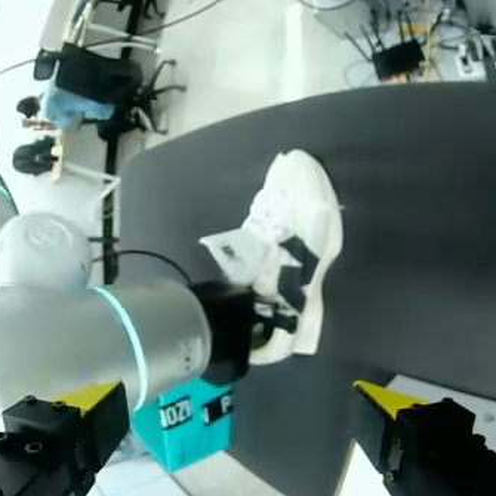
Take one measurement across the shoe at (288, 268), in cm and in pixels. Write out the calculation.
Actual size ≈ 22.1 cm
Endpoints: (257, 193), (319, 340)
Size in pixels = sqrt((319 - 257)^2 + (340 - 193)^2) = 160 px
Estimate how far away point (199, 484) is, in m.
2.323
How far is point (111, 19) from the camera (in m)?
2.605
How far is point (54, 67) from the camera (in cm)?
143.6
